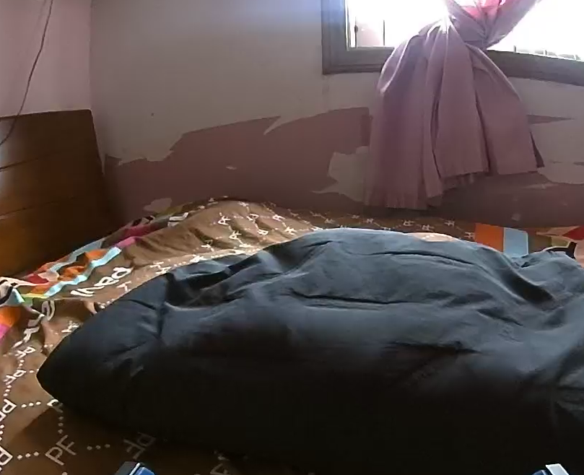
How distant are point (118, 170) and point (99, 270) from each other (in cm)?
76.2

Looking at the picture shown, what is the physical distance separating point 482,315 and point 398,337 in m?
0.068

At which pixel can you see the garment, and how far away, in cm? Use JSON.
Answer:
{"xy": [371, 356], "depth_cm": 25.9}

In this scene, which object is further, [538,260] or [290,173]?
[290,173]

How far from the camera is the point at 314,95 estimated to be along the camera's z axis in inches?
52.09

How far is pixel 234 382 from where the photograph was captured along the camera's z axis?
28.5 centimetres

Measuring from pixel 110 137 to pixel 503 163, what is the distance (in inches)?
53.34

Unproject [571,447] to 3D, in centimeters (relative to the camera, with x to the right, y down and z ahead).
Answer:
(15.9, 11.3, 19.4)

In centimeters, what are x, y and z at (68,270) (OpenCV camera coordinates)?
(-53.6, 5.2, 96.5)

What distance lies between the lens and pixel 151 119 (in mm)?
1513

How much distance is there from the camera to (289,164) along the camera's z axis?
54.98 inches

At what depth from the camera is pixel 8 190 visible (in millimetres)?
1133

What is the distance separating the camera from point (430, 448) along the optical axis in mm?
228

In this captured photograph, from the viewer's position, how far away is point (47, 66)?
1.319 meters

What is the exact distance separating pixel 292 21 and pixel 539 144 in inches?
32.60

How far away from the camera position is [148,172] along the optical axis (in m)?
1.564

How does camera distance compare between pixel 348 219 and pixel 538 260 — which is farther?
pixel 348 219

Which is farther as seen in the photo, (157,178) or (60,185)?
(157,178)
